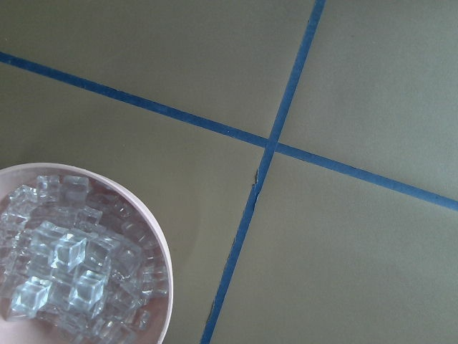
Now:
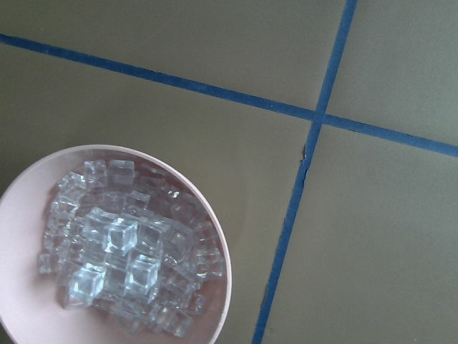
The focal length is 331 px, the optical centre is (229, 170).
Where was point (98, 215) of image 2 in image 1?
[47, 229]
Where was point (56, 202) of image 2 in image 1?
[5, 214]
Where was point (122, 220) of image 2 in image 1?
[71, 236]
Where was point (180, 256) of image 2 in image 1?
[127, 273]
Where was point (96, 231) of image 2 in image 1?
[44, 245]
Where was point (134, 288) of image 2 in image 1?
[78, 304]
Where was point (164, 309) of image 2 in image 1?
[109, 324]
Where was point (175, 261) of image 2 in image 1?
[123, 277]
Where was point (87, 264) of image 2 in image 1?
[33, 278]
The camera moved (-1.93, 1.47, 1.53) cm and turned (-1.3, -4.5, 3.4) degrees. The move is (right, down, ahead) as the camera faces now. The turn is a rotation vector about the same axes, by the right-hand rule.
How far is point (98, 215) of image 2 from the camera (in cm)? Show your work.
Match in image 1: (47, 229)
Lens distortion: small
With the camera's turn undone = (47, 229) rotated by (1.3, 4.5, -3.4) degrees = (84, 229)
Shift in x = 84 − 98 = -14 px
Pixels from centre = 84 − 229 = -145 px
Depth = (focal length × move right − pixels from centre × move ahead) ÷ shift = (331 × (-1.93) − (-145) × 1.53) ÷ (-14) = (-638.83 − (-221.85)) ÷ (-14) = -416.98 ÷ (-14) = 29.8 cm
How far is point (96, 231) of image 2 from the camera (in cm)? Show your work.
Match in image 1: (44, 245)
Lens distortion: small
With the camera's turn undone = (44, 245) rotated by (1.3, 4.5, -3.4) degrees = (82, 244)
Shift in x = 82 − 96 = -14 px
Pixels from centre = 82 − 229 = -147 px
Depth = (focal length × move right − pixels from centre × move ahead) ÷ shift = (331 × (-1.93) − (-147) × 1.53) ÷ (-14) = (-638.83 − (-224.91)) ÷ (-14) = -413.92 ÷ (-14) = 29.6 cm
